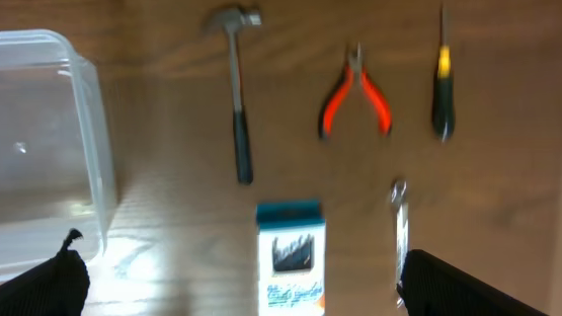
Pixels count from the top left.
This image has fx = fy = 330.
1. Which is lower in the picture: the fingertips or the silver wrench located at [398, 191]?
The fingertips are lower in the picture.
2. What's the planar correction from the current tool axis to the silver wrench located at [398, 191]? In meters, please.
It's 0.189 m right and 0.133 m down in the gripper's frame.
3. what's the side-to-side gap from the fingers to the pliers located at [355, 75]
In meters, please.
0.127 m right, more or less.
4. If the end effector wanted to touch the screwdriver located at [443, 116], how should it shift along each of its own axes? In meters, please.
The TCP reaches the screwdriver located at [443, 116] after a tool-frame translation of 0.232 m right, 0.044 m down and 0.293 m forward.
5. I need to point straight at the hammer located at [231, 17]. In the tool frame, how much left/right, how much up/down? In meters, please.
In gripper coordinates, pointing the fingers straight at the hammer located at [231, 17] calls for a shift of 0.012 m left and 0.061 m up.
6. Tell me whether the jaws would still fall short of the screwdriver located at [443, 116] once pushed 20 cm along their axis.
yes
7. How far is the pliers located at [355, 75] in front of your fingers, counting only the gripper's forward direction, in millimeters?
302 mm along the approach axis.
